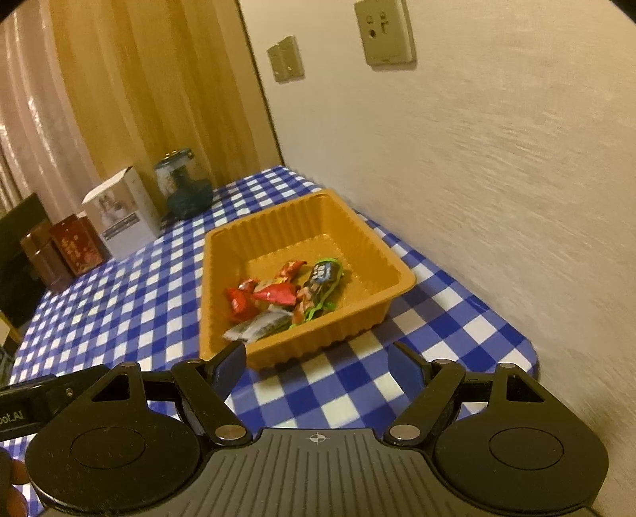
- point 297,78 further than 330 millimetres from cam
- yes
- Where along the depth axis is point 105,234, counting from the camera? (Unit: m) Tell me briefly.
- The depth of point 105,234 is 0.595 metres.
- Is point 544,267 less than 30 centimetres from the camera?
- yes
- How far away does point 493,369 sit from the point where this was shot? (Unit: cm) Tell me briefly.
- The z-distance from the camera to point 493,369 is 23.8 centimetres.
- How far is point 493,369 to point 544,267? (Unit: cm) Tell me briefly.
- The real-world distance between point 493,369 and point 544,267 is approximately 10.7 centimetres.
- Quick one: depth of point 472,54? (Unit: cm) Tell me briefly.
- The camera is separated from point 472,54 by 17.0 centimetres.
